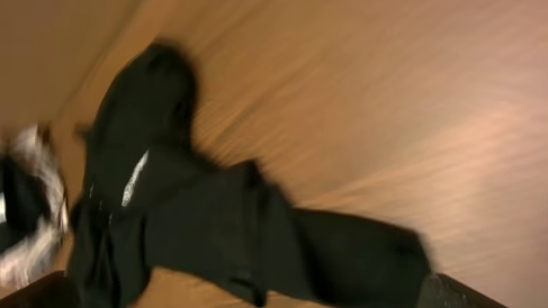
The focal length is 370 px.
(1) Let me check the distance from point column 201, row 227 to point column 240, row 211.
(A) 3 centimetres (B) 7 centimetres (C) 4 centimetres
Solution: (B)
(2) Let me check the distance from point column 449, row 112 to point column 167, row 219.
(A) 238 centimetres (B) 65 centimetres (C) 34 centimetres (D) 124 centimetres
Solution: (C)
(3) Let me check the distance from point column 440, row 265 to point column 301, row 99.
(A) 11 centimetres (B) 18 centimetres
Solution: (B)
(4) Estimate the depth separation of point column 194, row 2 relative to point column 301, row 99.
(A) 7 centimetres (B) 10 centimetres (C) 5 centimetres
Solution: (B)
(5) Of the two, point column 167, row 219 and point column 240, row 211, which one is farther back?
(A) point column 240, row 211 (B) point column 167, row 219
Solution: (B)
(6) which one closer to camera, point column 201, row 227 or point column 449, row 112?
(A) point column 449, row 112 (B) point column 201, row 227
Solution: (A)
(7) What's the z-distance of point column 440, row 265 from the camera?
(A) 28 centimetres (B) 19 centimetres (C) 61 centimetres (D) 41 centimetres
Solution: (A)
